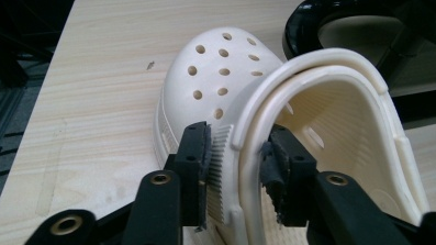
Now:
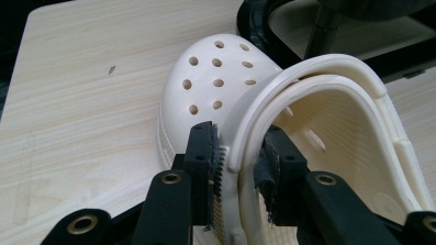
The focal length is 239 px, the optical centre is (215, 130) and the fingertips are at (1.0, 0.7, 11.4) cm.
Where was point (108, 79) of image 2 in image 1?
[145, 75]
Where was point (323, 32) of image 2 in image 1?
[397, 56]
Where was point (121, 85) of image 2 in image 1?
[158, 82]
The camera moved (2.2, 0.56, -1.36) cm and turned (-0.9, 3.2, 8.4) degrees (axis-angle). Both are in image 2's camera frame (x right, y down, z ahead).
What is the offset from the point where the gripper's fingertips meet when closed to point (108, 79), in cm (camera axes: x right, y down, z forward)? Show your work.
In image 1: (145, 75)
Lens distortion: small, but the point shifts too little to triangulate reliably
Estimated depth ≈ 26.3 cm
Right of the camera ≈ -11.9 cm
Down from the camera ≈ -5.7 cm
Offset = (right, down, depth) - fingertips = (-11.9, -5.7, 26.3) - (1.0, 0.7, 11.4) = (-12.9, -6.4, 14.9) cm
Is that point where the fingertips would close? no
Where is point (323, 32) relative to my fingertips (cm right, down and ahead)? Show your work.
In image 1: (397, 56)
Lens distortion: small
Without the rotation = (397, 56) rotated by (0.9, -3.2, -8.4) degrees = (365, 31)
Parallax in x = 365 - 323 = 42 px
Pixels from centre = 365 - 215 = 150 px
Depth = (focal length · move right - pixels from centre · move ahead) / parallax = (239 · 2.2 - 150 · (-1.36)) / 42 = (525.8 - (-204)) / 42 = 729.8 / 42 = 17.4 cm
Right of the camera = (x - centre x) · depth / focal length = (323 - 215) · 17.4 / 239 = 7.9 cm
Down from the camera = (y - centre y) · depth / focal length = (32 - 130) · 17.4 / 239 = -7.1 cm
Offset = (right, down, depth) - fingertips = (7.9, -7.1, 17.4) - (1.0, 0.7, 11.4) = (6.9, -7.8, 6.0) cm
Is that point where the fingertips would close? no
